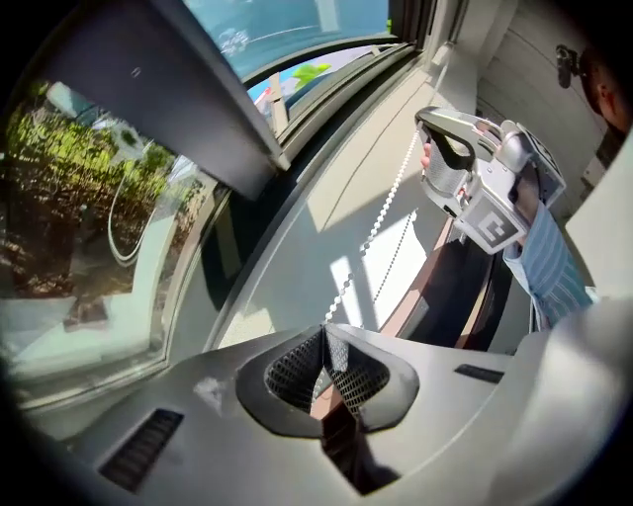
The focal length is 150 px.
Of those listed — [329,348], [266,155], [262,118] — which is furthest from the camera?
[266,155]

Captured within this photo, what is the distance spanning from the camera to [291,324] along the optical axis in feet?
0.822

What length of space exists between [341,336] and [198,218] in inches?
14.12

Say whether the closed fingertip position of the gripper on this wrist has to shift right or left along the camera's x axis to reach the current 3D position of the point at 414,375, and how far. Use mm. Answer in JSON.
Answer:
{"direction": "right", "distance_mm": 30}

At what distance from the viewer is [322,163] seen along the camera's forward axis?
0.853ft

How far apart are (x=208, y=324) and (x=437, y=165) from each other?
0.459 m

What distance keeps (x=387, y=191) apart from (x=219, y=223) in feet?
1.045

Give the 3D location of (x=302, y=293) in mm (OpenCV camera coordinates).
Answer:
(-29, 70, 251)

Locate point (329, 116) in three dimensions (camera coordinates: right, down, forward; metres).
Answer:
(0.020, -0.254, 0.220)

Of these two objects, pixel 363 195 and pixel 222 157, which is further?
pixel 363 195

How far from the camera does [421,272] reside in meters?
0.225

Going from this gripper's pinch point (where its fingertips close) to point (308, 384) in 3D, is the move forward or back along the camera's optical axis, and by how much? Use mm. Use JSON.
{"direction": "back", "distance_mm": 26}

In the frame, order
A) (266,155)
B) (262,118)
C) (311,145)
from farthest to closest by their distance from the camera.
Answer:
(311,145) → (266,155) → (262,118)

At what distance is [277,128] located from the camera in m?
0.227

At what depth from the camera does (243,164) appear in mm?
170

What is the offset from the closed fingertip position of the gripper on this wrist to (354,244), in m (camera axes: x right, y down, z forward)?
(0.051, -0.066, 0.133)

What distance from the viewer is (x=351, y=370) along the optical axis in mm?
74

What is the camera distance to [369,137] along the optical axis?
25.2 centimetres

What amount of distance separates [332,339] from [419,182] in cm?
29.4

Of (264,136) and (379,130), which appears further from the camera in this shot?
(379,130)

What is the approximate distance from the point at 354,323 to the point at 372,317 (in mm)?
31

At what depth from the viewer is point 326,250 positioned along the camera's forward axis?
0.249 meters

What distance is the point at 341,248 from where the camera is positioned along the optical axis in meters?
0.245

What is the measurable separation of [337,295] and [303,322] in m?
0.080

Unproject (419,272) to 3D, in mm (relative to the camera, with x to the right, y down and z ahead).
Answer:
(170, 34, 223)

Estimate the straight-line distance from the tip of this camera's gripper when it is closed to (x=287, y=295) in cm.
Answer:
16.0

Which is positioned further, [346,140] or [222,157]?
[346,140]
